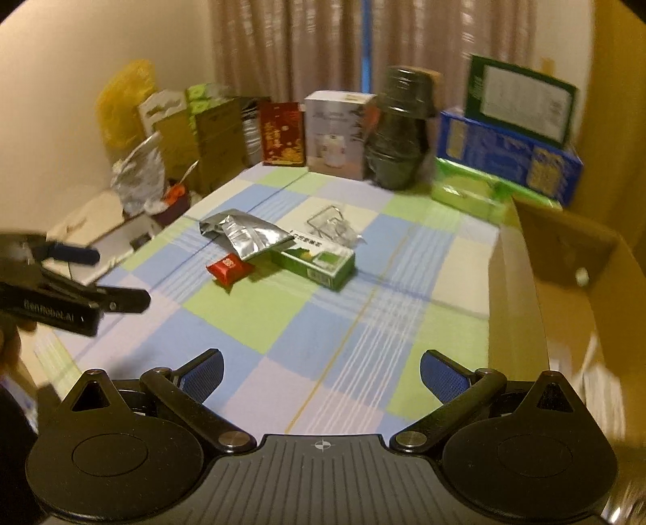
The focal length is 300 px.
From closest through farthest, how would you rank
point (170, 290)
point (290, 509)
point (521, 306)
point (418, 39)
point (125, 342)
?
point (290, 509)
point (521, 306)
point (125, 342)
point (170, 290)
point (418, 39)

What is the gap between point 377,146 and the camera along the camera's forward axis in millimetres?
561

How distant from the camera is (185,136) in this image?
3.551 ft

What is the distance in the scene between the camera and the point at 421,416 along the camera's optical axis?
0.273 metres

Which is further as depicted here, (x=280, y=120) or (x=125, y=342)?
(x=280, y=120)

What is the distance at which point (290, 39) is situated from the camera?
127.0cm

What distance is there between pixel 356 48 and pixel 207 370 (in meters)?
1.633

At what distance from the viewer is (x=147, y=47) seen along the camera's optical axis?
1147 millimetres

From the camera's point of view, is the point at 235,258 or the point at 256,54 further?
the point at 256,54

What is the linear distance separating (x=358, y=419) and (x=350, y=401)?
2.1cm

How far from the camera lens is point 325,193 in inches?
24.05

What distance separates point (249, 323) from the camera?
36.6 cm

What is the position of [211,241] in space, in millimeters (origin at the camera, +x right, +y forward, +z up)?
(-191, 498, 66)

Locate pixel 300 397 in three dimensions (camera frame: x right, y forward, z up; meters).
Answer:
(-0.022, 0.292, -0.120)

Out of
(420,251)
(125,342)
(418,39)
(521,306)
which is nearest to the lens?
(521,306)

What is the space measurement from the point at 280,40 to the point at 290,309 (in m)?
1.618

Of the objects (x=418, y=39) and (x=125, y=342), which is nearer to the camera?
(x=125, y=342)

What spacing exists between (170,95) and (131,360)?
153.3 centimetres

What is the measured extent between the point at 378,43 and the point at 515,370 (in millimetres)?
1565

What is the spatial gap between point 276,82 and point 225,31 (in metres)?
0.600

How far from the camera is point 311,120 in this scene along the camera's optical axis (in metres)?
0.596

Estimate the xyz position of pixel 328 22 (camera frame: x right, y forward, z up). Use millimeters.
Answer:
(30, 1139, 1324)

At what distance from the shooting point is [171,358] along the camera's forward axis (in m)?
0.321
